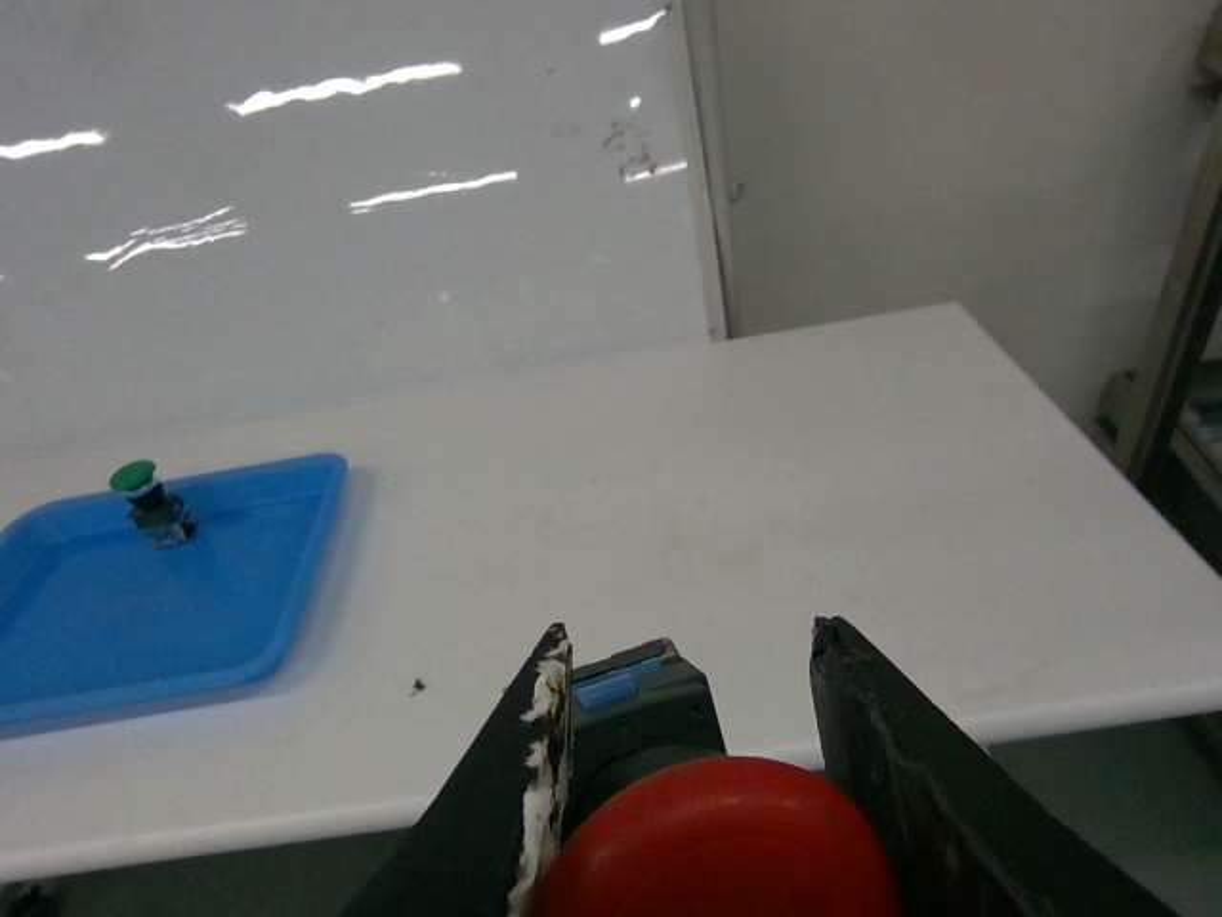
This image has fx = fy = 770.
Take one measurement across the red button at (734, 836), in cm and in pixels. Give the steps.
Actual size ≈ 2.9 cm
Endpoints: (571, 836), (877, 836)
Size in pixels = 877 - 571 = 306 px
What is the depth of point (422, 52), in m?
0.73
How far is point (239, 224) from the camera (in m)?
0.78
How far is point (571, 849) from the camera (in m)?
0.07
